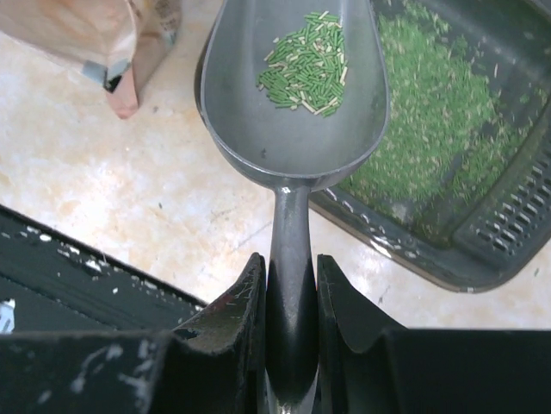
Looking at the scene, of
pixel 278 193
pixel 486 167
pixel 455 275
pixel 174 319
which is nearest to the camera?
pixel 278 193

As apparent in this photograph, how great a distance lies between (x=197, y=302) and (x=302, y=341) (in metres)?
0.33

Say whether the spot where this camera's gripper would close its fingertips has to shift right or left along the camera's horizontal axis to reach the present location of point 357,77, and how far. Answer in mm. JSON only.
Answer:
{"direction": "right", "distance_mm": 29}

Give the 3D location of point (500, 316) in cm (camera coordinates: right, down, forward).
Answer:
(24.8, 12.1, 38.6)

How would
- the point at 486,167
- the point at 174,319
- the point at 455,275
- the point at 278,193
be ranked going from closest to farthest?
1. the point at 278,193
2. the point at 455,275
3. the point at 486,167
4. the point at 174,319

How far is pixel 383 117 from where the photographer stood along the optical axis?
0.16 meters

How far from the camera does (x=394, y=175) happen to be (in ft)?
1.26

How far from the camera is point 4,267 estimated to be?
431mm

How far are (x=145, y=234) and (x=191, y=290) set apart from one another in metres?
0.08

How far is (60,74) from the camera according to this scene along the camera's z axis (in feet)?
1.37

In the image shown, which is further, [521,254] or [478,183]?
[478,183]

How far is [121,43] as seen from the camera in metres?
0.29

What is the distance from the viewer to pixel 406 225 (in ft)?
1.27

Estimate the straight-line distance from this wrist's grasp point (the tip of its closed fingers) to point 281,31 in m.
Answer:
0.11

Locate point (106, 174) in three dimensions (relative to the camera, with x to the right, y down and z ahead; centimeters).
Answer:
(-18.1, -3.5, 41.9)

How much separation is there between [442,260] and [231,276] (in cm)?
22.0

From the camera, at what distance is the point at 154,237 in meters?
0.42

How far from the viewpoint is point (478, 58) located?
370 mm

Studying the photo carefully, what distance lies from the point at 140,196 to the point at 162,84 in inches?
4.79

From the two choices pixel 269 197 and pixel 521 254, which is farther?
pixel 269 197

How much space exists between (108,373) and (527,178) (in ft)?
1.19

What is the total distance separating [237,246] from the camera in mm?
410

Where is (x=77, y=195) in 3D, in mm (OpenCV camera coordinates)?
(-213, -13, 423)

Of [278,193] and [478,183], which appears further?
[478,183]

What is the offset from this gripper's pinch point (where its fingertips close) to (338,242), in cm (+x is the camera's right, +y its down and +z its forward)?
(5.9, 1.7, 25.1)

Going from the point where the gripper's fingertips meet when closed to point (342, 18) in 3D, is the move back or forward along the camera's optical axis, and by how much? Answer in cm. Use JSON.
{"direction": "forward", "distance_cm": 2.7}

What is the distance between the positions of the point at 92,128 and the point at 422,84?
1.159ft
